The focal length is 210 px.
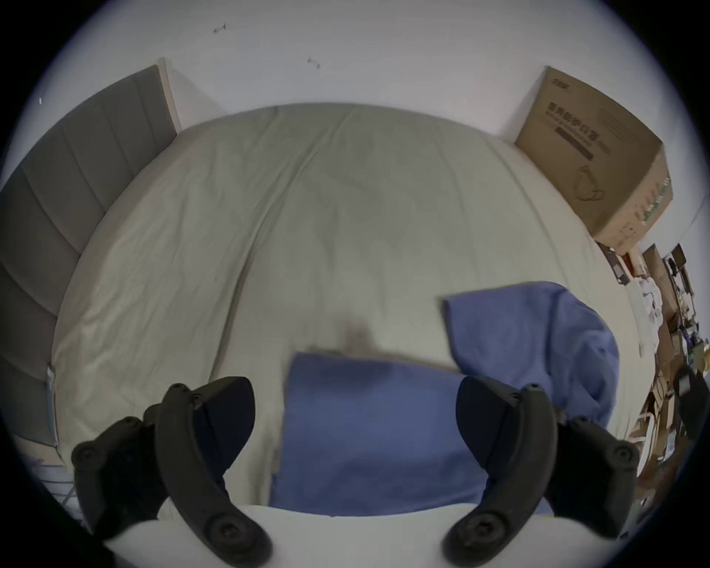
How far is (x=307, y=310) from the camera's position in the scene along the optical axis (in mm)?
195

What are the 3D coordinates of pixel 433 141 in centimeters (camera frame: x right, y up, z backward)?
(20.0, 36.7, -43.5)

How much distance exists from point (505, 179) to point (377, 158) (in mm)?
335

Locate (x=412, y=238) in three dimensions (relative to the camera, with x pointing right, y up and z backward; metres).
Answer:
(0.071, 0.058, -0.251)

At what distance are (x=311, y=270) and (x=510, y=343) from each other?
9.36 inches

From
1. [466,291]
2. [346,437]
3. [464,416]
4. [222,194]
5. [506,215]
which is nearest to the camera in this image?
[464,416]

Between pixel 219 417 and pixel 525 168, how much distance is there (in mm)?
884

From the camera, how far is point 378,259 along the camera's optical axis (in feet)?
0.76

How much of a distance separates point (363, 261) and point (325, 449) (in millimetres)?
186

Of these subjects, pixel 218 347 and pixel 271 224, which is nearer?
pixel 218 347

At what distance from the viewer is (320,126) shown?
42.3 cm

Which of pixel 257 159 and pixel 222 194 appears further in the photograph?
pixel 257 159

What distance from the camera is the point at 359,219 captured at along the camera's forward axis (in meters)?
0.26

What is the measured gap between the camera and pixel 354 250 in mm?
233

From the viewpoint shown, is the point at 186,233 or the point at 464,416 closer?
the point at 464,416

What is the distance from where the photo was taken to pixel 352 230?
0.25 m

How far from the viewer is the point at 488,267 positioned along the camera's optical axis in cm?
24.1

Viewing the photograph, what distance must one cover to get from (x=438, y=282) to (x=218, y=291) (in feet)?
0.78

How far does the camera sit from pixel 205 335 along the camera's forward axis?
170 mm

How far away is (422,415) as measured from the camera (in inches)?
6.06

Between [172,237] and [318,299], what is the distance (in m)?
0.25

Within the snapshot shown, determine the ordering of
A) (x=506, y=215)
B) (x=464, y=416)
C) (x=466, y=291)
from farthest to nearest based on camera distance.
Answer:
(x=506, y=215) → (x=466, y=291) → (x=464, y=416)

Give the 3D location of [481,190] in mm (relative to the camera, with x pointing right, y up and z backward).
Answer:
(246, 185, -337)
